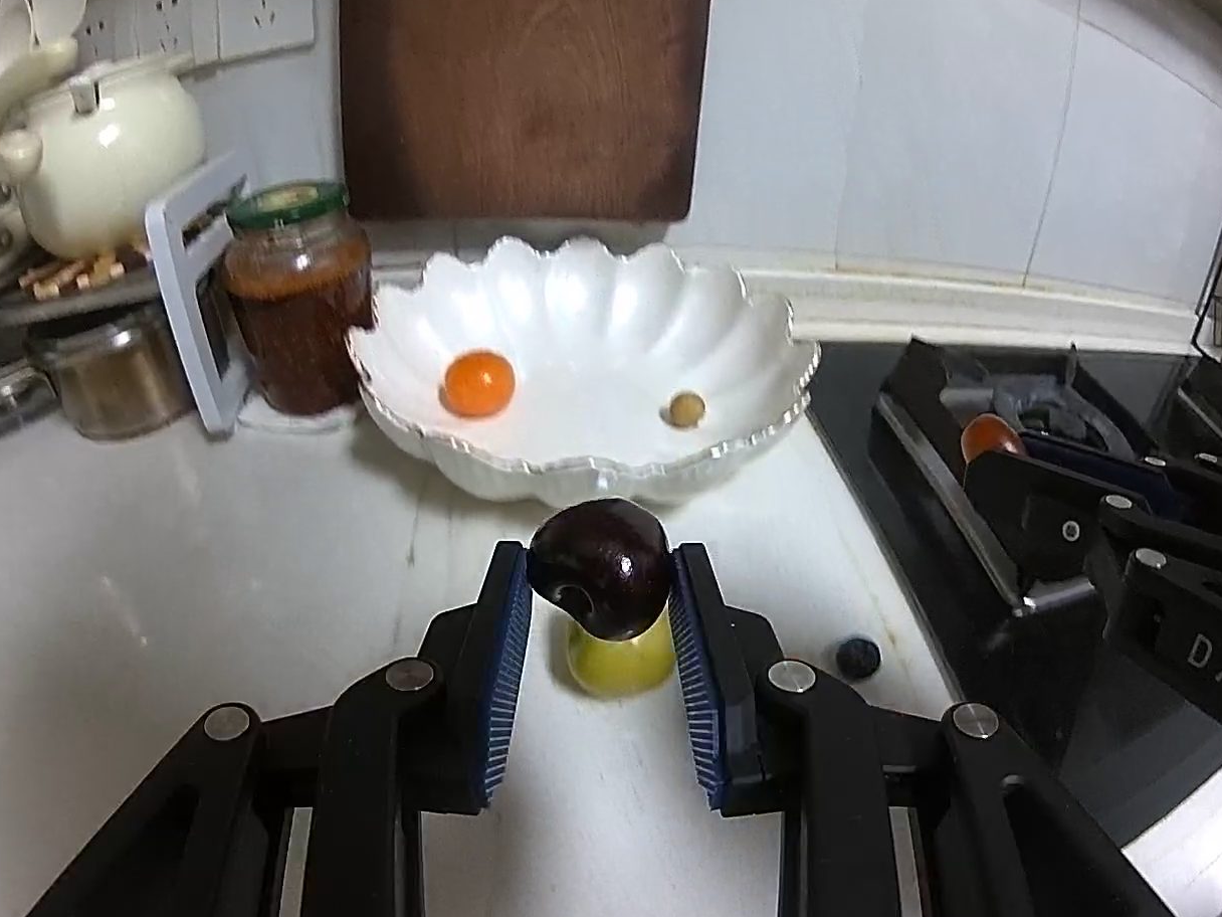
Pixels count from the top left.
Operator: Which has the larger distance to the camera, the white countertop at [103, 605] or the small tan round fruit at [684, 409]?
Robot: The small tan round fruit.
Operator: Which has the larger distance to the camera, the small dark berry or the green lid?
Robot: The green lid.
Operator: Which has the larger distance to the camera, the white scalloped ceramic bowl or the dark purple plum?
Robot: The white scalloped ceramic bowl.
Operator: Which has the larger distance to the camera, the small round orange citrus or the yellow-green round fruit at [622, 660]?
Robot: The small round orange citrus.
